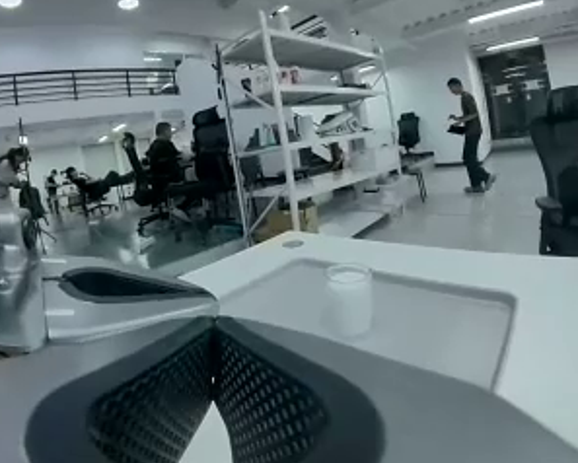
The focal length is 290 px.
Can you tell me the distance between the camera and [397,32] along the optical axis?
464.3cm

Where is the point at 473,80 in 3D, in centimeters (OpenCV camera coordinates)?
(397.4, -291.9, 536.0)

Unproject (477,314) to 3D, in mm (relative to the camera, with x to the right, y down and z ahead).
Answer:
(223, 100, 333)

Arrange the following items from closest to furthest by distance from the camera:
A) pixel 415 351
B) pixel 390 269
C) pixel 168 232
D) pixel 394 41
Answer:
pixel 415 351 < pixel 390 269 < pixel 168 232 < pixel 394 41

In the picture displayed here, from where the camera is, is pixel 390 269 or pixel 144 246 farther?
pixel 144 246

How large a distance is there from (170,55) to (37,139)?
14.014 ft

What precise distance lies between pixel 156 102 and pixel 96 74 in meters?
1.72

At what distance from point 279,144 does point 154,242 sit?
1.48m

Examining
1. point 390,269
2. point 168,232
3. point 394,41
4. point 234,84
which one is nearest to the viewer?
point 390,269

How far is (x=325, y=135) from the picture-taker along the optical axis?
105.58 inches

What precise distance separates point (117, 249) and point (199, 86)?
5917 mm

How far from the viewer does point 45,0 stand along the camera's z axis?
350.2cm

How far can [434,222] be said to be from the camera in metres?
3.04

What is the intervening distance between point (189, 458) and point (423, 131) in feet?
23.04

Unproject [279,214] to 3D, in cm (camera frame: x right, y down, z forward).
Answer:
(-6.6, -11.6, 210.6)

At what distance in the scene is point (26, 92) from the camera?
436.1cm

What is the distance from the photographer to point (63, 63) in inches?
188.73

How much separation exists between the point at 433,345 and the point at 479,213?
3364 millimetres

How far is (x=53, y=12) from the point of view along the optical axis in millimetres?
3938

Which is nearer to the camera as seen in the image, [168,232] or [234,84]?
[234,84]

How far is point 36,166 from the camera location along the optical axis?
5.02 m

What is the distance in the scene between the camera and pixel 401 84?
6011mm
